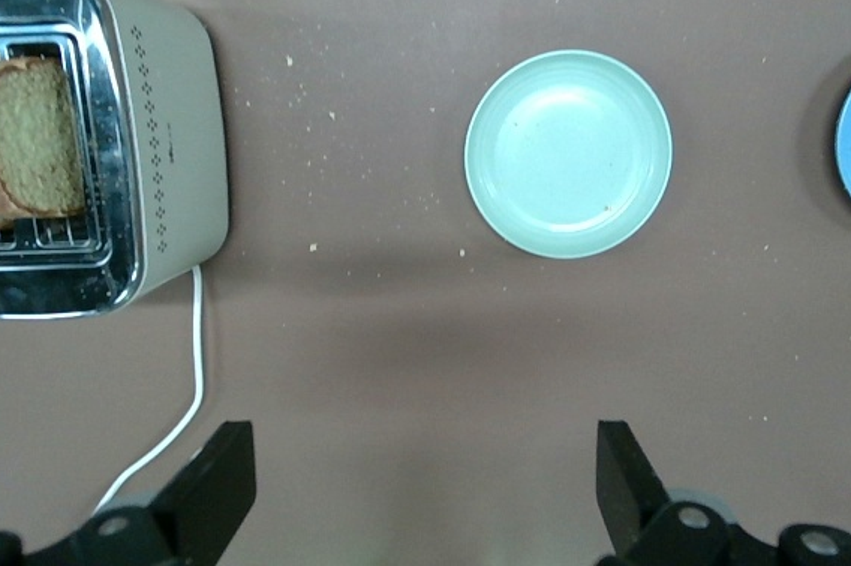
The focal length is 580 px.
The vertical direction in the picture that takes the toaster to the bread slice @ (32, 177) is down.
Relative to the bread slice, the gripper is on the right.
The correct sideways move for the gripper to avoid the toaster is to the right.
